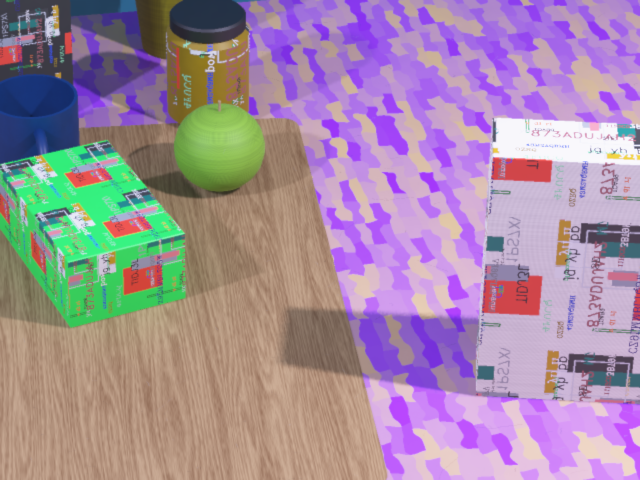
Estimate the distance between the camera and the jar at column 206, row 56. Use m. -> 2.22
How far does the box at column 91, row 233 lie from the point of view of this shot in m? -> 2.00
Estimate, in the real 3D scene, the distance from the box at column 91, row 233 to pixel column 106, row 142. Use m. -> 0.15
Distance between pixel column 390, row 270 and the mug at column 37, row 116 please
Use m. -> 0.38
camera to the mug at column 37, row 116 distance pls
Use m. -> 2.21
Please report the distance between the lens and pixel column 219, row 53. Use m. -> 2.22
